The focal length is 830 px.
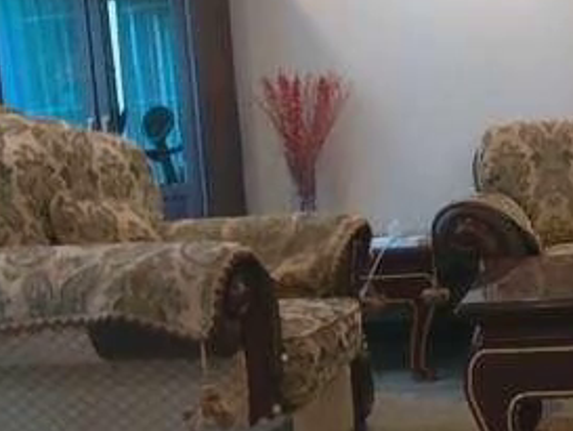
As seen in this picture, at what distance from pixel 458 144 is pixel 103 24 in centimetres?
162.2

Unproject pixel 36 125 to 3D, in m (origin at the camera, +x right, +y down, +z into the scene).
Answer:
(-0.601, -0.220, 2.197)

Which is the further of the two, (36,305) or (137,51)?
(137,51)

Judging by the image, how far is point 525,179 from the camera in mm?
3313

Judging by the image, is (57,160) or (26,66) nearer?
(57,160)

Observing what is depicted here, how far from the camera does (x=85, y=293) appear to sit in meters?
1.545

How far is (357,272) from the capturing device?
8.058 ft

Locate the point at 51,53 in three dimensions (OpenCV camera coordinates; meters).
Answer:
(-1.006, -0.707, 3.912)

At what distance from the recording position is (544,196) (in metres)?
3.277

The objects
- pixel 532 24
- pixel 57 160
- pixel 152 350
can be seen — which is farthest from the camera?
pixel 532 24

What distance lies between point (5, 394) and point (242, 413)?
1.564 ft

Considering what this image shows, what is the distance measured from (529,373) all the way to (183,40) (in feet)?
8.145

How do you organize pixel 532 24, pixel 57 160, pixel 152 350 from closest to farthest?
pixel 152 350
pixel 57 160
pixel 532 24

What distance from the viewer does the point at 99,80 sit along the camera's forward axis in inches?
148.13

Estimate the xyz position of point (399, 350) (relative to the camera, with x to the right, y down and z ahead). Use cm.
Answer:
(49.3, 58.1, 353.3)

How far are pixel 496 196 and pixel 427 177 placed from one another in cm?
59.4

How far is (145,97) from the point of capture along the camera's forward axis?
12.431ft

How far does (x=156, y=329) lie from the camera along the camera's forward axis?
1501 mm

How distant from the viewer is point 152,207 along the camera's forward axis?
2555mm

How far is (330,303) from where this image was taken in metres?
2.176

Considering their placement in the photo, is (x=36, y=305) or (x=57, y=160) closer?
(x=36, y=305)

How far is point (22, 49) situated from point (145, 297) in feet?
9.042

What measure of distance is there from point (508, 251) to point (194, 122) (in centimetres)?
153.9
